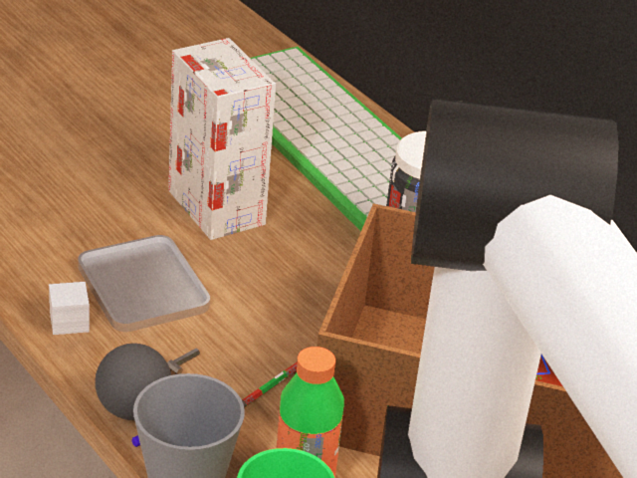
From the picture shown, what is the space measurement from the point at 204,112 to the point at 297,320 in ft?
0.73

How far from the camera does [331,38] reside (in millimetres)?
2110

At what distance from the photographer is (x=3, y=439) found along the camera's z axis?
2611mm

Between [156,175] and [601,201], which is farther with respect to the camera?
[156,175]

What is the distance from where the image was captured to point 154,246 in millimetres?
1583

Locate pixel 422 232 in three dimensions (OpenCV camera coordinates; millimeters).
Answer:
(63, -4, 954)

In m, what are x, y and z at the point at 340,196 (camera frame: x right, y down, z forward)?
(0.024, -0.044, 1.660)

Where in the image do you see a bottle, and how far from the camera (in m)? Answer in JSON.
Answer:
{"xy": [313, 407], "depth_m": 1.257}

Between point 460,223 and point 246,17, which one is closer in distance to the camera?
point 460,223

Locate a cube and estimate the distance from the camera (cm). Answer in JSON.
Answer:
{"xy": [69, 308], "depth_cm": 145.3}

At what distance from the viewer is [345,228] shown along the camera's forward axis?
163.8 cm

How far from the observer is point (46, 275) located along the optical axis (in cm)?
153.7

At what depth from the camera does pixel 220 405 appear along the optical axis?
1324 mm

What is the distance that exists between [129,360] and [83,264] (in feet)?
0.71

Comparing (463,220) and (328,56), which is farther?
(328,56)

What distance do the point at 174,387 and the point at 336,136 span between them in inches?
19.89

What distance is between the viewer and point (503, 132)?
0.95m

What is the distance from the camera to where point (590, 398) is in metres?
0.89

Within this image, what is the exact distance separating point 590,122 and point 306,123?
81.7cm
